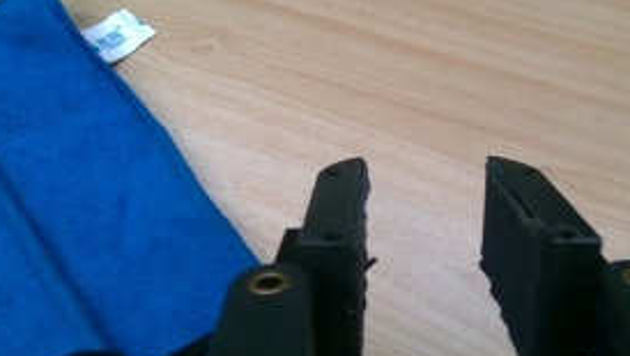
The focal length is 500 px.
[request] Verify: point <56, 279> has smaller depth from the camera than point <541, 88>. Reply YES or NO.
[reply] YES
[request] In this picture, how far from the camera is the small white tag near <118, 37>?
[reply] 0.236 metres
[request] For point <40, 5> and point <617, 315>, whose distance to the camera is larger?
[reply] point <40, 5>
